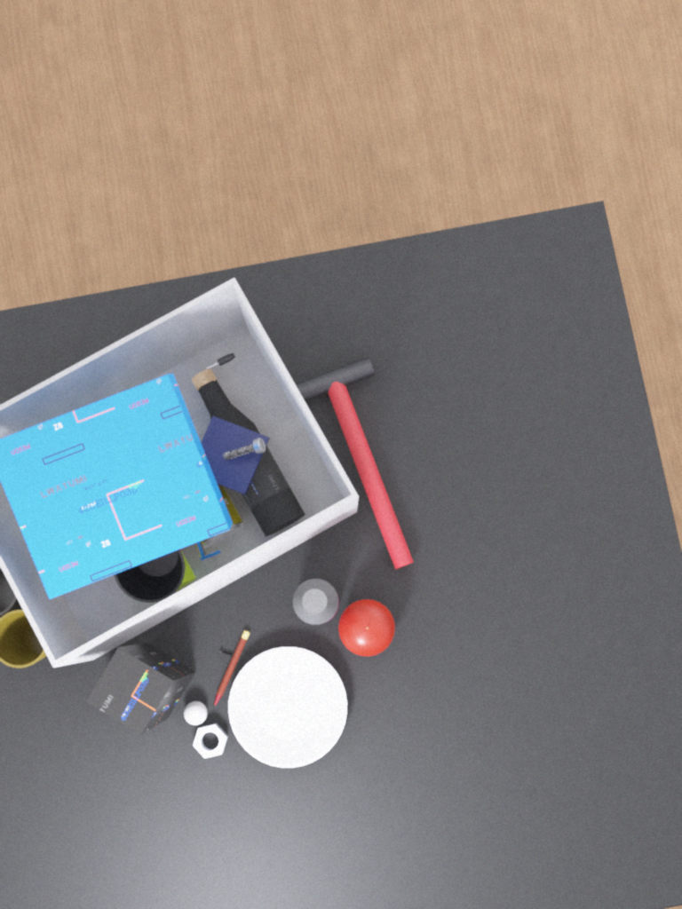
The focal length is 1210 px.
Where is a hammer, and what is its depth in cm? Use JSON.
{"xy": [360, 447], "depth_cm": 161.0}
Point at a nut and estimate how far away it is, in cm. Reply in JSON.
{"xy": [201, 746], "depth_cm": 156.6}
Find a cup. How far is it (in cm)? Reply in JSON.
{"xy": [19, 641], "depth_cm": 157.9}
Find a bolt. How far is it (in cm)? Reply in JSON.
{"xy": [245, 450], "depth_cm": 153.9}
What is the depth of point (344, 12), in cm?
265.1
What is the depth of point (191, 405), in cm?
164.1
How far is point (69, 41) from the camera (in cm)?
264.4
